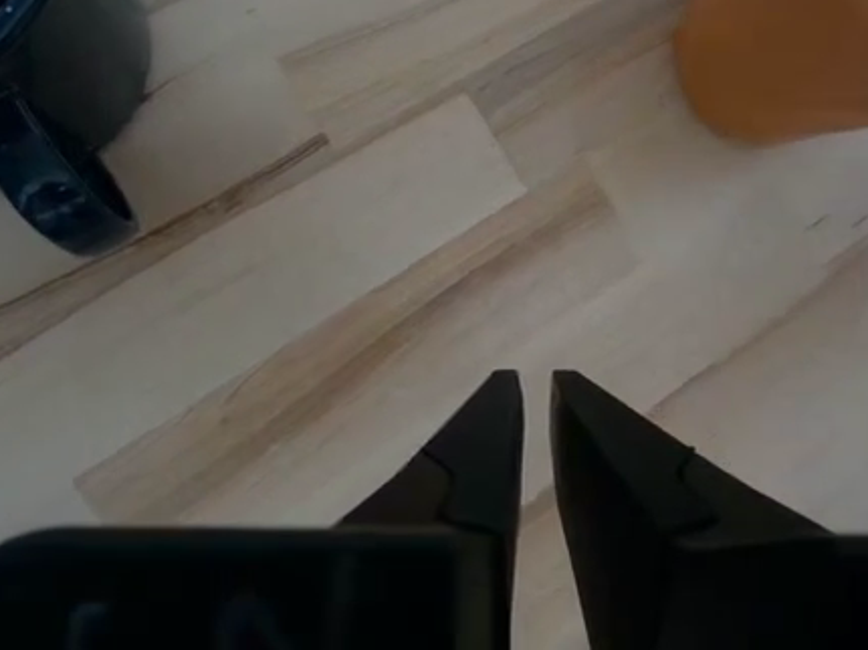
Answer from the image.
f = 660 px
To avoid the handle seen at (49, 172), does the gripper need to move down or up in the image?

Down

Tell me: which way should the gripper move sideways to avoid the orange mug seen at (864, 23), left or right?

Left

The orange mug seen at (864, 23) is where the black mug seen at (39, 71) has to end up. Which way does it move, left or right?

Right

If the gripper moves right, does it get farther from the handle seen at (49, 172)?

Yes

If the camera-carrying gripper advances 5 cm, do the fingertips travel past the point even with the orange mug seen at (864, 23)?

No

